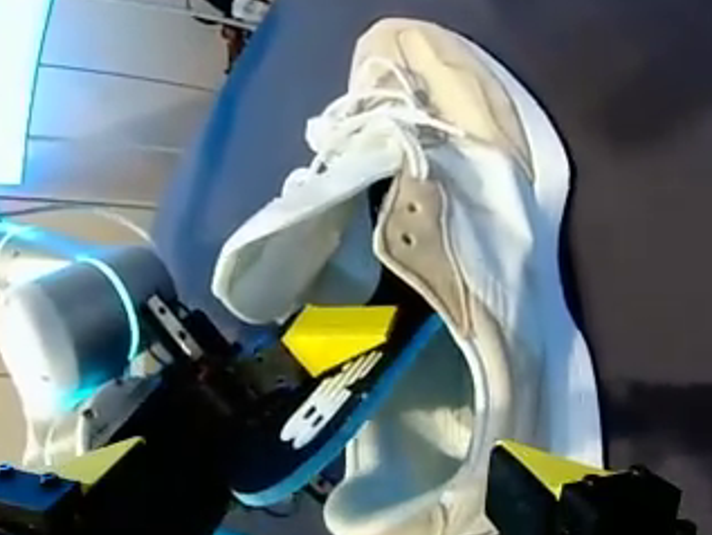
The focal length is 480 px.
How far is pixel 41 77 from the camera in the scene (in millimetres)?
1956

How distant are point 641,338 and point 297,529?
378 mm

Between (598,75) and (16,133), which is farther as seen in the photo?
(16,133)

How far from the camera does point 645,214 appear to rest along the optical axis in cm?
18.5

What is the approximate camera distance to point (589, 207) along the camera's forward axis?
209mm

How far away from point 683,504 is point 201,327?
0.244m

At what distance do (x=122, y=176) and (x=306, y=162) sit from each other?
2018 mm

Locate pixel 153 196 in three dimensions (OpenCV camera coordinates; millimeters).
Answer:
(-998, -354, 2189)

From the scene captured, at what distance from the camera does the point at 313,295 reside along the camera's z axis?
19.4 cm

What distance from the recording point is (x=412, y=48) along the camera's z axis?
229 mm

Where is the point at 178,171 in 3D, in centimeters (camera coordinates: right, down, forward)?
(-33.2, -18.1, 83.8)

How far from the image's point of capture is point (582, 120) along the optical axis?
0.212m

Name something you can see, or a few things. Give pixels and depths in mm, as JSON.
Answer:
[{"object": "sneaker", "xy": [472, 284], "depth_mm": 169}]

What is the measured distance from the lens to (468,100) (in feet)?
0.686

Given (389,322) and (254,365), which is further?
(254,365)

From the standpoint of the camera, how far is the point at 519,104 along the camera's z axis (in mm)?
214

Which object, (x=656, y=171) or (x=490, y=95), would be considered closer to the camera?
(x=656, y=171)

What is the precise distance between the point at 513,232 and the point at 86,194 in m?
2.254
